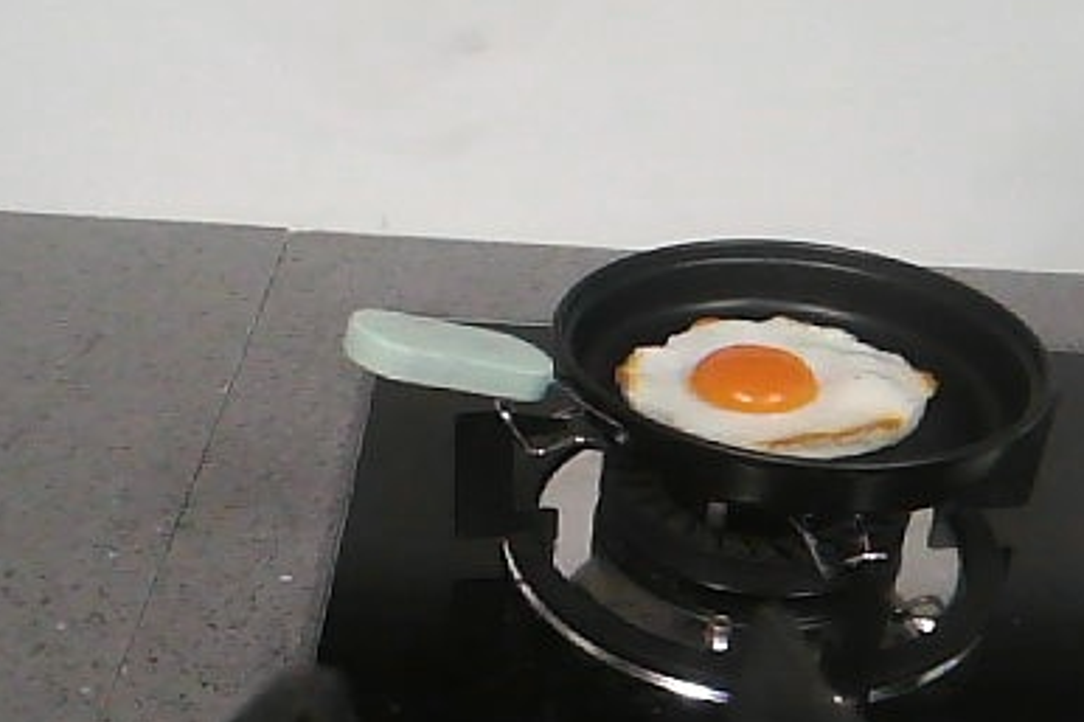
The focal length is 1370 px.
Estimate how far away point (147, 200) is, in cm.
71.4
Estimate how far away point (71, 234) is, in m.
0.70
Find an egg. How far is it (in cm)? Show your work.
Pixel: (782, 386)
Edges: (619, 367), (923, 401)
Size in the image = sqrt((923 - 619)^2 + (401 - 367)^2) = 306 px
Real size ≈ 10.2 cm
Distance = focal length * real size / size in the image = 1370 * 10.2 / 306 = 45.7 cm
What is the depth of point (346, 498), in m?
0.52
